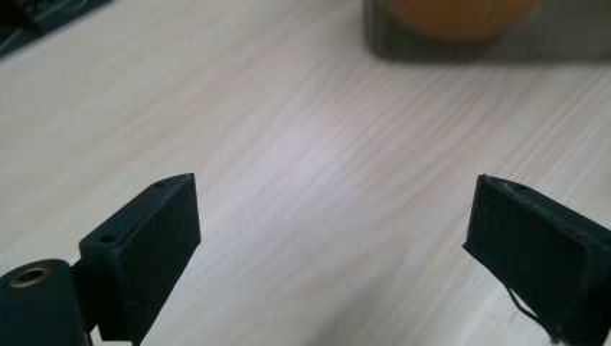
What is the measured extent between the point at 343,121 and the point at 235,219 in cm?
9.5

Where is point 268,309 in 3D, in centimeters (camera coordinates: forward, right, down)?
(16.0, -1.8, 7.0)

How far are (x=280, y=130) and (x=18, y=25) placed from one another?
155.7 cm

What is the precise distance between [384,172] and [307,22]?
15.5 centimetres

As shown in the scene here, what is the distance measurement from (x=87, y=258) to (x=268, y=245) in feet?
0.393

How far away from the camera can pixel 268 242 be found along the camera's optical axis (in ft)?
0.580

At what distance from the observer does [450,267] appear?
6.34 inches

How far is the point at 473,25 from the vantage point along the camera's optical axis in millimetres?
212

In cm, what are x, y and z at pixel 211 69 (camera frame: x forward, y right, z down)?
(25.1, -7.5, -8.3)

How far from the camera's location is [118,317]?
6.3 cm

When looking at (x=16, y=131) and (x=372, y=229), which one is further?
(x=16, y=131)

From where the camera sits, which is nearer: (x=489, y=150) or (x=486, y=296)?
(x=486, y=296)

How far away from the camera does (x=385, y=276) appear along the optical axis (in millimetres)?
162

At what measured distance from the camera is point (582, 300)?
0.061 meters

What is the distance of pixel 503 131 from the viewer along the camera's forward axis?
0.195 metres

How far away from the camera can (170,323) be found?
0.161m
